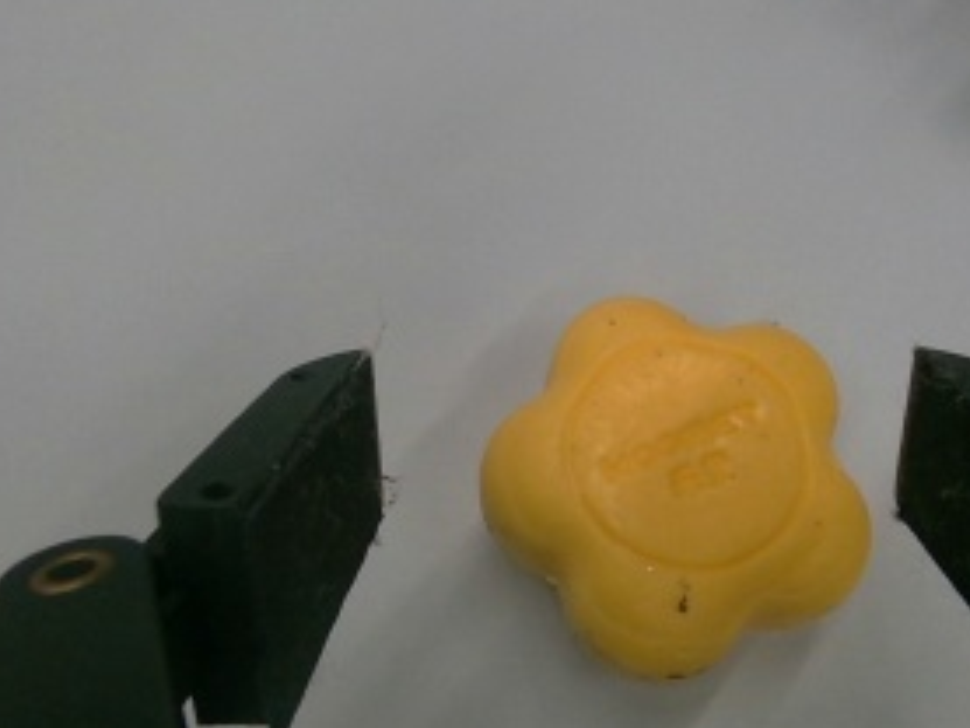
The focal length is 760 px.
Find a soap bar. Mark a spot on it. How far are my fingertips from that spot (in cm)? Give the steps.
Where the fingertips would meet: pixel (625, 404), depth: about 11.4 cm
Soap bar: pixel (670, 498), depth: about 11.8 cm
Forward = object depth - fingertip depth = 11.8 - 11.4 = 0.4 cm
Right of the fingertips: about 0.7 cm
Down from the fingertips: about 1.5 cm
Distance = sqrt(forward^2 + right^2 + down^2) = sqrt(0.4^2 + 0.7^2 + 1.5^2) = 1.7 cm
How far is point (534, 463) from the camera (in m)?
0.12
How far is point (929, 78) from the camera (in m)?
0.20
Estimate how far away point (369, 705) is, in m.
0.14
